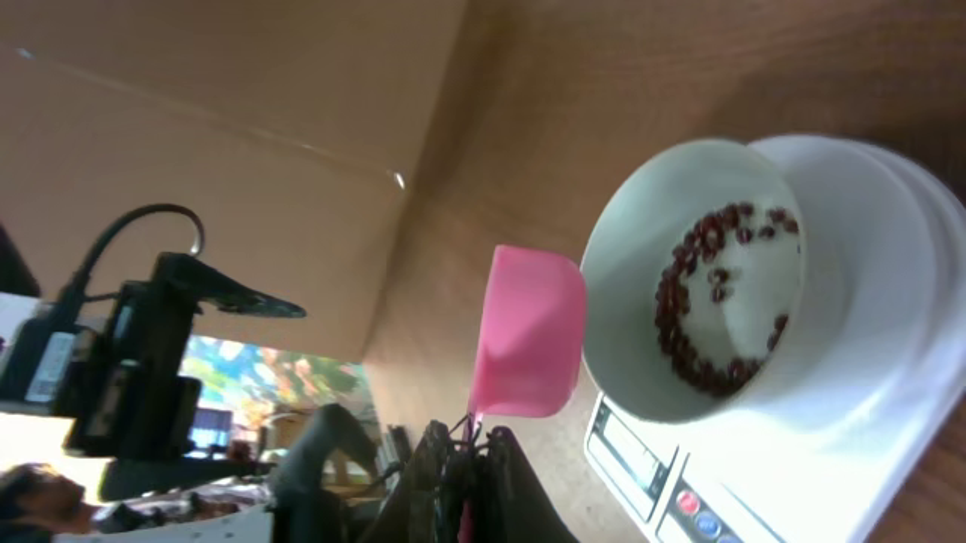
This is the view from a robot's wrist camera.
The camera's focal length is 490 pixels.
Operator: Quick one: is the pink scoop seen at (x=535, y=303) under 0.9 centimeters wide? True or false?
Robot: false
Operator: How long is the pink scoop seen at (x=535, y=303)?
Robot: 3.6 centimeters
Operator: distance camera the bowl seen at (x=710, y=174)
Robot: 22.0 centimeters
